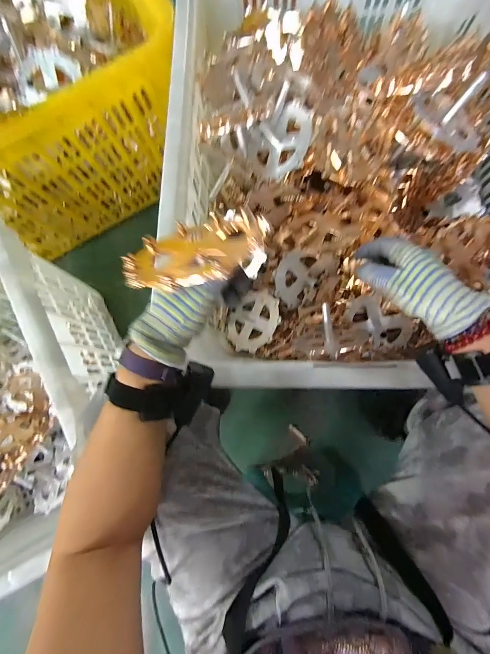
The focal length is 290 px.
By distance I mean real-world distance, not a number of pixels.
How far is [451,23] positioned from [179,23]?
0.55 m

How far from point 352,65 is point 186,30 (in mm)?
306

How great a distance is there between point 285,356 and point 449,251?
0.33 metres

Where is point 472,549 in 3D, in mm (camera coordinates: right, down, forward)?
(259, 253, 320)

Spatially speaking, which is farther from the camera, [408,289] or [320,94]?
[320,94]

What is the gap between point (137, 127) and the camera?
0.62m

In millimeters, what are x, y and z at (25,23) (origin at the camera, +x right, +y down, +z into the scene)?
(-413, -572, 543)

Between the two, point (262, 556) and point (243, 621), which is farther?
point (262, 556)

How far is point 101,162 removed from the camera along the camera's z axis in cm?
64.7

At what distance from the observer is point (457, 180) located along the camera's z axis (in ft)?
1.57

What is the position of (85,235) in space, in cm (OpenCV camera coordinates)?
(-48.4, -27.8, 88.1)

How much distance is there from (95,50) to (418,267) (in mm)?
783

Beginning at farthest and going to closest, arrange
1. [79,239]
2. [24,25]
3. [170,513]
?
1. [79,239]
2. [24,25]
3. [170,513]

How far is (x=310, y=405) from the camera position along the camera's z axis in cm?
76.4

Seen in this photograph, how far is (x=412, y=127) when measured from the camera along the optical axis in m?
0.43

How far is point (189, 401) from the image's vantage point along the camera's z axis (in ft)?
1.04

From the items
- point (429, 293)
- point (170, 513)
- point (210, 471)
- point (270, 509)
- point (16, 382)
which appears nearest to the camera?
point (429, 293)

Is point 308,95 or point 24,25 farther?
point 24,25

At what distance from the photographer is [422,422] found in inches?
17.79

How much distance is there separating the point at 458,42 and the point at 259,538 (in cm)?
94.6

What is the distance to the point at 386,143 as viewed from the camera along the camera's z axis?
47.0cm

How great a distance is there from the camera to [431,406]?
1.446 feet

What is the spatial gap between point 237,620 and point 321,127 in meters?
0.72
